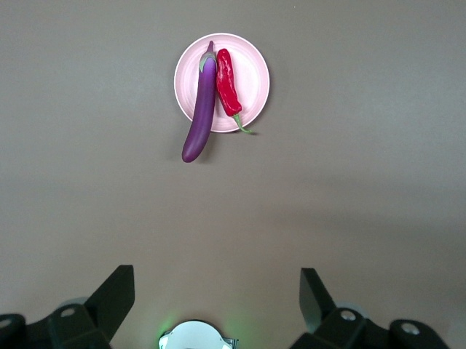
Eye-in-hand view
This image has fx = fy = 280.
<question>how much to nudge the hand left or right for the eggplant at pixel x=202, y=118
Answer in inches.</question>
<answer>left 2.1</answer>
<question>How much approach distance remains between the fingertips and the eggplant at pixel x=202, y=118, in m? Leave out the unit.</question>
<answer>0.407</answer>
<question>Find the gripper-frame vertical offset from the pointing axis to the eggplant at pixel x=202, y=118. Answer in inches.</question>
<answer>up 5.7</answer>
